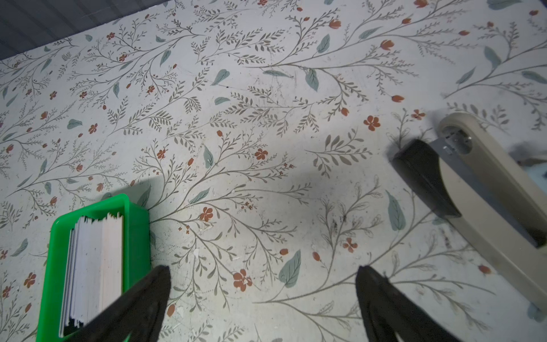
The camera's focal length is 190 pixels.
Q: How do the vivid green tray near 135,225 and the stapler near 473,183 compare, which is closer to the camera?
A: The stapler, by the look of it.
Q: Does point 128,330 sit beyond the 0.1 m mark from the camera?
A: no
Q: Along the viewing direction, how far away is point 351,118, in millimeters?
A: 218 mm, roughly.
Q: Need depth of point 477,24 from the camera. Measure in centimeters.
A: Point 477,24 sits about 22.1 cm away.
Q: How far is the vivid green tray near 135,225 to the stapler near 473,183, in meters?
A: That's roughly 0.310 m.
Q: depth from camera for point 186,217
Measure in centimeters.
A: Looks like 22.4 cm.
